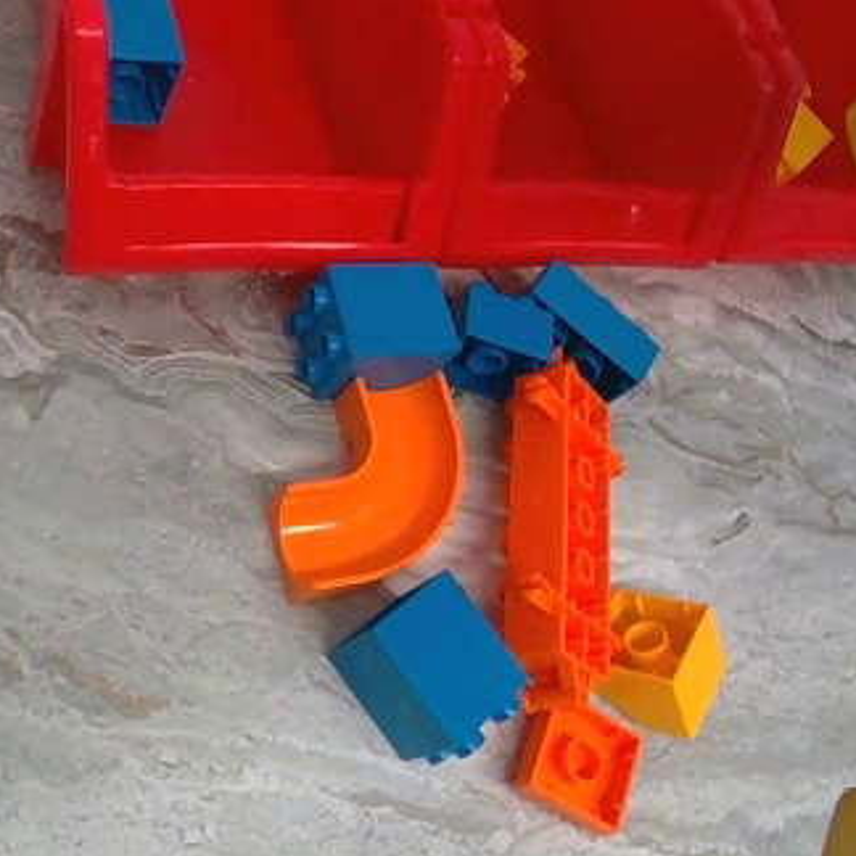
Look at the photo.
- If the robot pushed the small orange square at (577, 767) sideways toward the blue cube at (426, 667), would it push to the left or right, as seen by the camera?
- left
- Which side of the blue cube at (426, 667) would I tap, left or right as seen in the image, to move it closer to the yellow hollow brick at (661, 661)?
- left
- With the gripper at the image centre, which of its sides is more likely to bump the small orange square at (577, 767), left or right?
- right
